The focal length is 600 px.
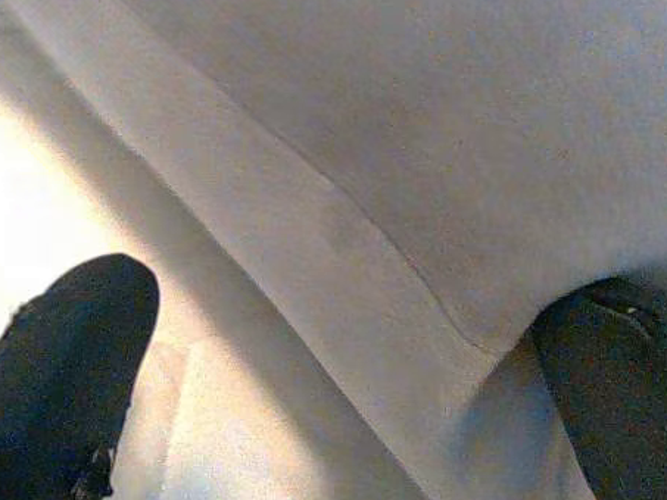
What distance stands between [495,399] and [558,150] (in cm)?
4.1

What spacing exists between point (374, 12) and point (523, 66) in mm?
26

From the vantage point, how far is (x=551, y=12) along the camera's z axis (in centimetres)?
8.7

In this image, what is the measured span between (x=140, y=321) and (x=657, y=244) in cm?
8.0

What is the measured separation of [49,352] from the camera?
0.067m

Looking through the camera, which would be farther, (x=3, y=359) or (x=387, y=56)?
(x=387, y=56)

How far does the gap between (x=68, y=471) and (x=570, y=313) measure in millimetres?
69

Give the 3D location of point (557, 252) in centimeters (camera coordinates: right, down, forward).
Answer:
(3.3, 0.0, 9.0)

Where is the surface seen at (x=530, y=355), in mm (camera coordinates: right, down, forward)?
(30, 16, 95)

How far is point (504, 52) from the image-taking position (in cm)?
9.0

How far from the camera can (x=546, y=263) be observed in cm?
9.0

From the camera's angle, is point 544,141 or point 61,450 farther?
point 544,141

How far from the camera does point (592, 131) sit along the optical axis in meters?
0.087

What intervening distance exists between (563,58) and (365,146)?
35 mm

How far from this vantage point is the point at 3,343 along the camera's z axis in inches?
2.72

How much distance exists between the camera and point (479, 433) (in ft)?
0.342

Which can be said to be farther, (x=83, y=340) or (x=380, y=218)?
(x=380, y=218)

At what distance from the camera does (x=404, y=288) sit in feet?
0.352

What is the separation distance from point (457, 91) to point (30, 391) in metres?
0.073

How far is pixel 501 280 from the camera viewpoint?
0.094 meters

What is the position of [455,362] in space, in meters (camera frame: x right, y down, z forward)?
(0.020, 0.019, 0.102)
